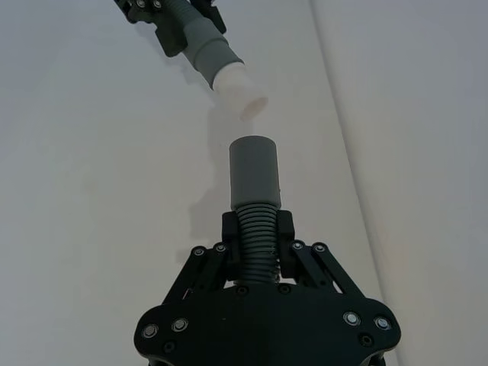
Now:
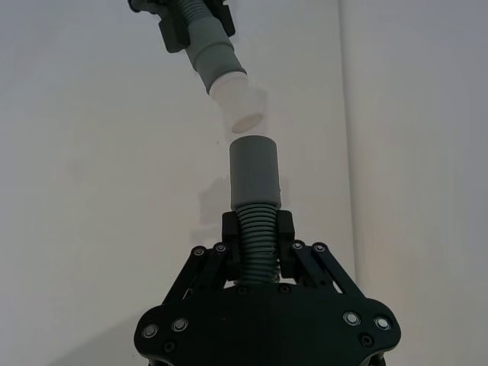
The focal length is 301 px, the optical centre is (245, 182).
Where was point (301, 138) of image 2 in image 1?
[296, 129]
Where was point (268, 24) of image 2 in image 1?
[246, 28]
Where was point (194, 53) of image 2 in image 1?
[193, 52]
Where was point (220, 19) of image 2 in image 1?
[211, 19]
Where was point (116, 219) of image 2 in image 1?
[135, 231]
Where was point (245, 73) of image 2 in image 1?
[243, 63]
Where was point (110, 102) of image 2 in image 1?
[111, 121]
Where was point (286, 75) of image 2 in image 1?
[271, 73]
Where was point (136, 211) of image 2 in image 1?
[152, 221]
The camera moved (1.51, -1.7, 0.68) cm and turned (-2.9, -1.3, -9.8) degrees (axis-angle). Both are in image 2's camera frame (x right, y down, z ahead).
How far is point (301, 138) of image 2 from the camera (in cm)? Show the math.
Same point in image 1: (296, 129)
Lens distortion: small
With the camera's turn undone = (296, 129) rotated by (2.9, 1.3, 9.8) degrees = (313, 123)
Shift in y = 123 - 138 = -15 px
Pixels from centre = 123 - 182 = -59 px
Depth = (focal length * move down - pixels from centre * move ahead) / shift = (301 * (-1.7) - (-59) * 0.68) / (-15) = (-511.7 - (-40.12)) / (-15) = -471.58 / (-15) = 31.4 cm
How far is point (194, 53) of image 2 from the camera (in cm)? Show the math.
Same point in image 1: (193, 52)
Lens distortion: small
With the camera's turn undone = (193, 52) rotated by (2.9, 1.3, 9.8) degrees = (223, 27)
Shift in x = 223 - 194 = 29 px
Pixels from centre = 223 - 245 = -22 px
Depth = (focal length * move right - pixels from centre * move ahead) / shift = (301 * 1.51 - (-22) * 0.68) / 29 = (454.51 - (-14.96)) / 29 = 469.47 / 29 = 16.2 cm
